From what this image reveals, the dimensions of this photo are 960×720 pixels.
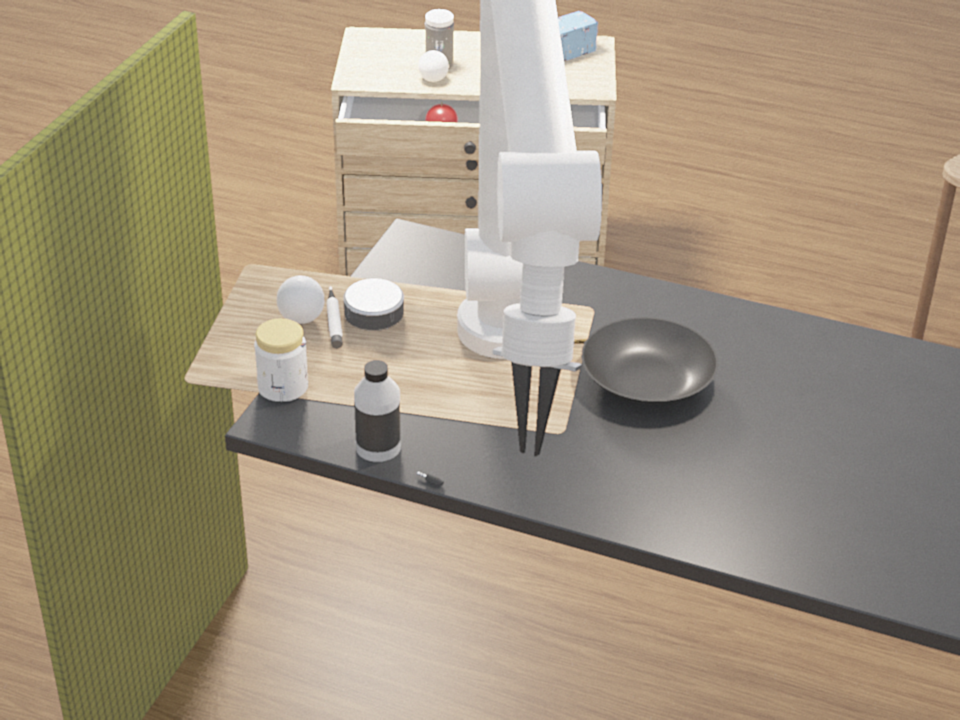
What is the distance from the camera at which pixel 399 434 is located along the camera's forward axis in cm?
215.5

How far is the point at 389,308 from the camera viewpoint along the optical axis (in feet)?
7.73

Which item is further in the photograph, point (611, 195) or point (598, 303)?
point (611, 195)

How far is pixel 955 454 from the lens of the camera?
218.3cm

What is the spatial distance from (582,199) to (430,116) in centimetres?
192.2

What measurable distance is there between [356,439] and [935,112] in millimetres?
2993

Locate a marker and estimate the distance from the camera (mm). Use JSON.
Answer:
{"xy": [334, 321], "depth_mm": 2360}

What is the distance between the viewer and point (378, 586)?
3211mm

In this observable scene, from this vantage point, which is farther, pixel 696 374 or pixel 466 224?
pixel 466 224

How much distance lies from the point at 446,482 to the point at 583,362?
272mm

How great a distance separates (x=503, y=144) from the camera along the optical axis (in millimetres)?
2173

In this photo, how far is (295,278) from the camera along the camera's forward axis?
2.35m

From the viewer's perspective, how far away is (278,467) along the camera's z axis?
136.75 inches

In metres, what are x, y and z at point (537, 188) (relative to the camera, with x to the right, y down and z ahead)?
(0.061, -0.183, 1.810)

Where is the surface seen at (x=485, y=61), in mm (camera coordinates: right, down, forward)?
(7, -375, 2131)

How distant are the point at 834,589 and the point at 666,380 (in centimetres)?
41.9

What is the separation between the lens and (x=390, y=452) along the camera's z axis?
7.063 ft

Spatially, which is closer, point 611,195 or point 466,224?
point 466,224

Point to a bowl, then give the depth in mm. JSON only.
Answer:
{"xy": [649, 360], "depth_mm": 2323}
